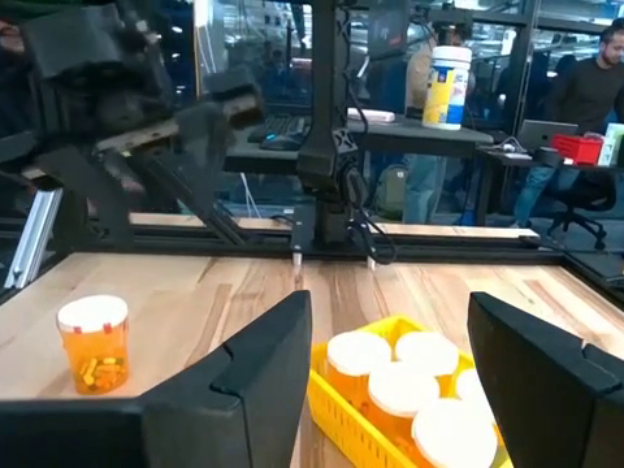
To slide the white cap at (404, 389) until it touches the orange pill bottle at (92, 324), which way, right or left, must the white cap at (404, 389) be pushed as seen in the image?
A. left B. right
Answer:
A. left
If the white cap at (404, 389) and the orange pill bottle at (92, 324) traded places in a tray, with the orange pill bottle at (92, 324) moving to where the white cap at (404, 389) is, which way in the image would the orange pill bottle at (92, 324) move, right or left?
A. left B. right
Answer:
B. right
